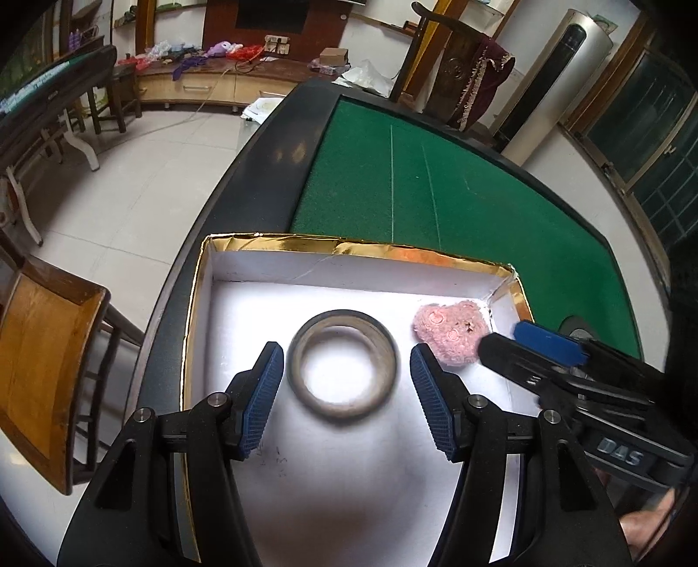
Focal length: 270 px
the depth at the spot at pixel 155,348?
12.4 cm
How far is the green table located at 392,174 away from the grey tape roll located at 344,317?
19.2 cm
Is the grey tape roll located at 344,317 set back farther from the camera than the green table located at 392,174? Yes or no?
no
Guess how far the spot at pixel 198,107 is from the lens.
140.7 cm
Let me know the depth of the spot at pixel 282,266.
14.9 cm
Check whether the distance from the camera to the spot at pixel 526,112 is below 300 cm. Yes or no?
yes
